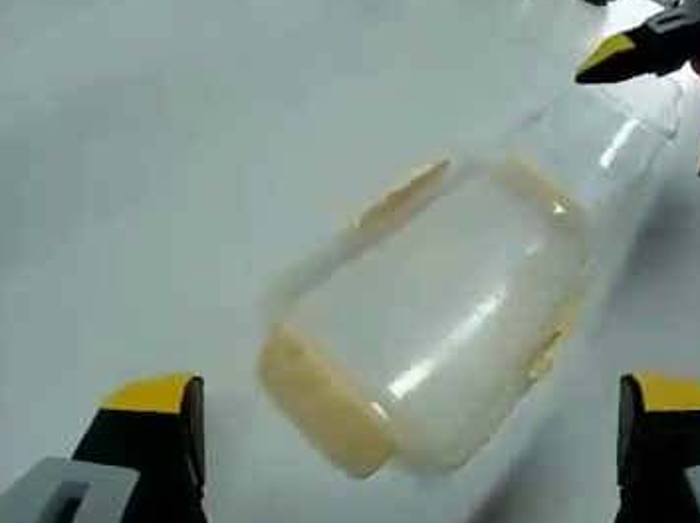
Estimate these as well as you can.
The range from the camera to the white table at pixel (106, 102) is 25 centimeters.
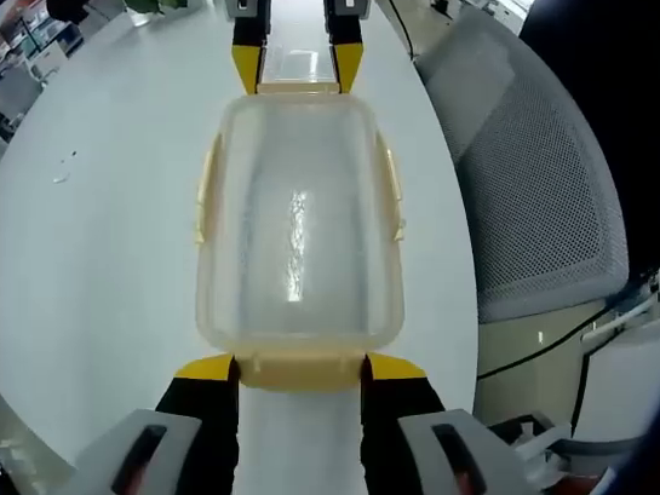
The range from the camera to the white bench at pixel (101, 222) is 23 centimeters.
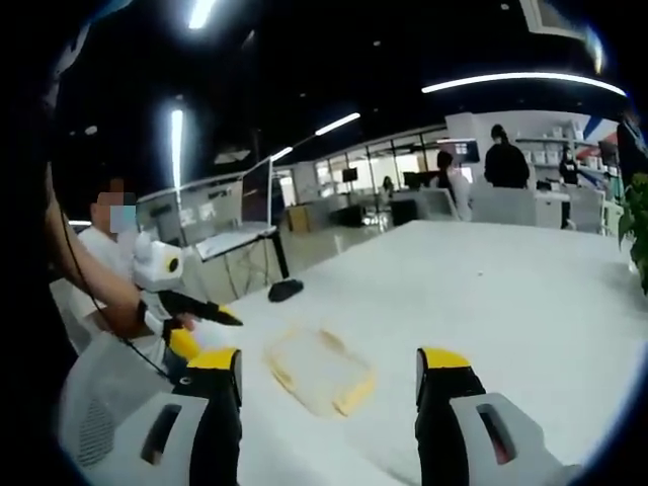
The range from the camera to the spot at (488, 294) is 35 centimeters.
